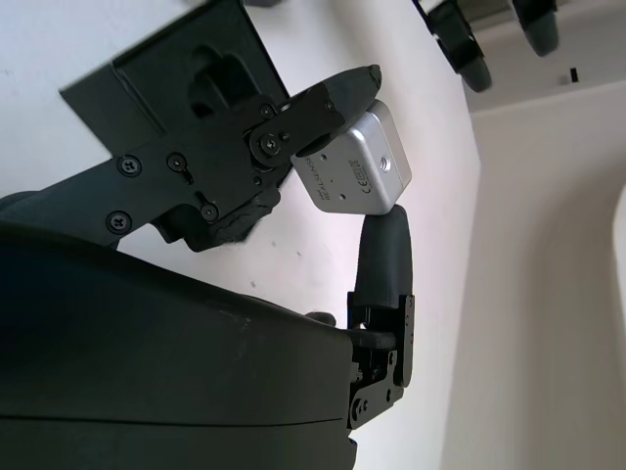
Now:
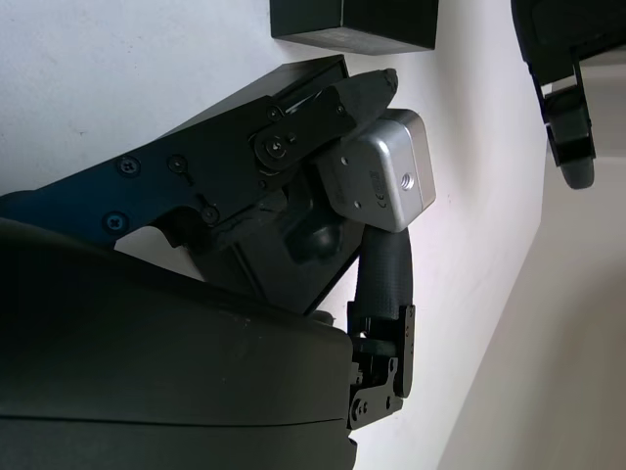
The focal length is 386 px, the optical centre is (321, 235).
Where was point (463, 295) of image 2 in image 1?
[418, 231]
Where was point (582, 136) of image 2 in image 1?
[466, 39]
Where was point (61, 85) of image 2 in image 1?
out of view
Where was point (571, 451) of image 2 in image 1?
[552, 357]
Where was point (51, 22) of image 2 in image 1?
out of view
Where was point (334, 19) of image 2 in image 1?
out of view
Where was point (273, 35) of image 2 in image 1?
out of view
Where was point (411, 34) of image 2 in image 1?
out of view
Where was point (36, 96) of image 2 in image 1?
out of view
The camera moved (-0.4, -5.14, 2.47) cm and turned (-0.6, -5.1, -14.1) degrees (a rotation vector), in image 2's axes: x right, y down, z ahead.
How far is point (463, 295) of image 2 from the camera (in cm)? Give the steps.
In image 1: (418, 231)
Lens distortion: small
Without the rotation = (418, 231) rotated by (0.6, 5.1, 14.1) degrees = (454, 256)
Shift in y = 256 - 295 = -39 px
Pixels from centre = 256 - 235 = 21 px
Depth = (focal length * move down - pixels from centre * move ahead) / shift = (386 * (-5.14) - 21 * 2.47) / (-39) = (-1984.04 - 51.87) / (-39) = -2035.91 / (-39) = 52.2 cm
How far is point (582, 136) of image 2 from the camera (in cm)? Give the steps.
In image 1: (466, 39)
Lens distortion: small
Without the rotation = (466, 39) rotated by (0.6, 5.1, 14.1) degrees = (554, 73)
Shift in y = 73 - 136 = -63 px
Pixels from centre = 73 - 235 = -162 px
Depth = (focal length * move down - pixels from centre * move ahead) / shift = (386 * (-5.14) - (-162) * 2.47) / (-63) = (-1984.04 - (-400.14)) / (-63) = -1583.9 / (-63) = 25.1 cm
